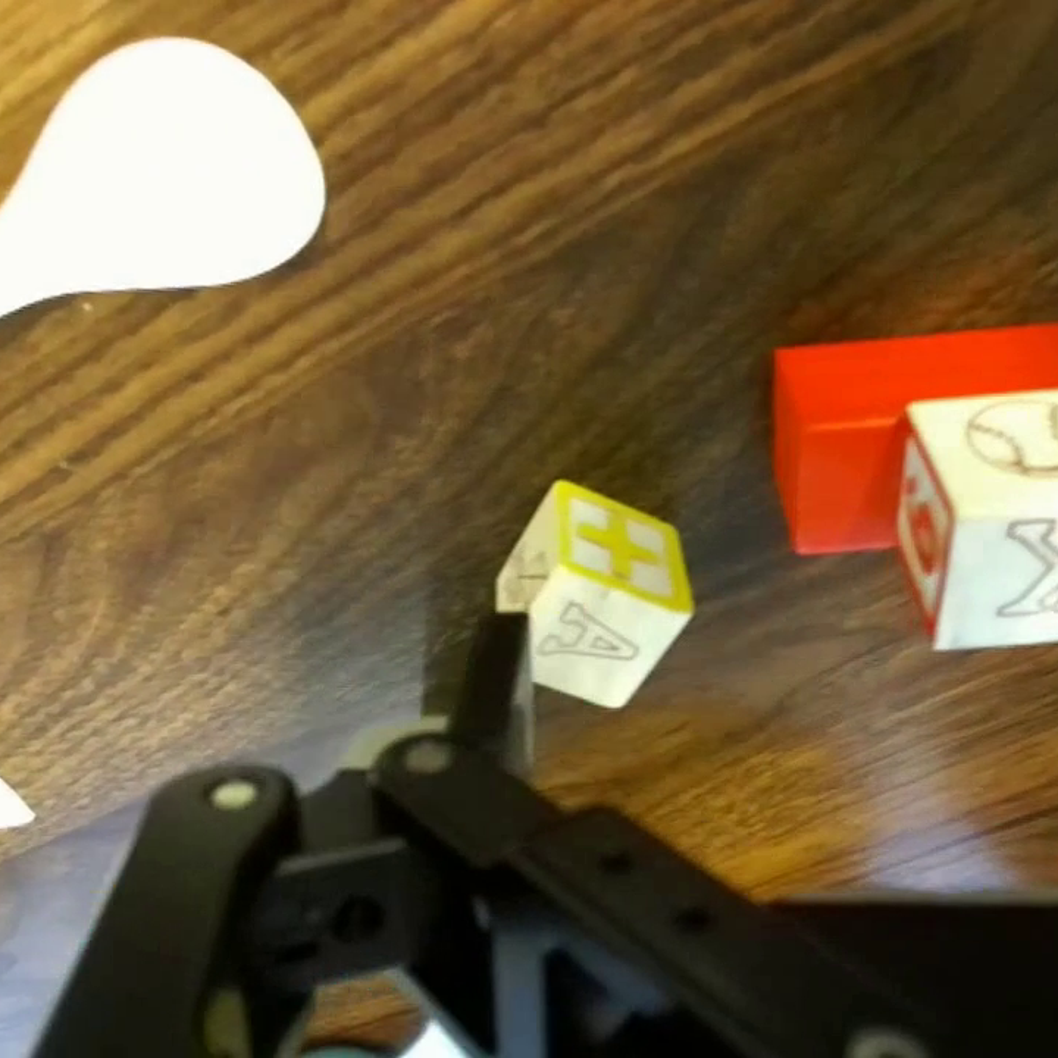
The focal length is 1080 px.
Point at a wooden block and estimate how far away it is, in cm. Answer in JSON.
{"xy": [1027, 490], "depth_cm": 15.9}
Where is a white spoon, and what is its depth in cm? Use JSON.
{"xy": [166, 200], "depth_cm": 17.3}
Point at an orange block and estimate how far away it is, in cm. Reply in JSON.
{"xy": [851, 384], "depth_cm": 19.1}
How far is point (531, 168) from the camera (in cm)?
18.2
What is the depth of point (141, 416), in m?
0.209
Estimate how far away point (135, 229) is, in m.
0.176
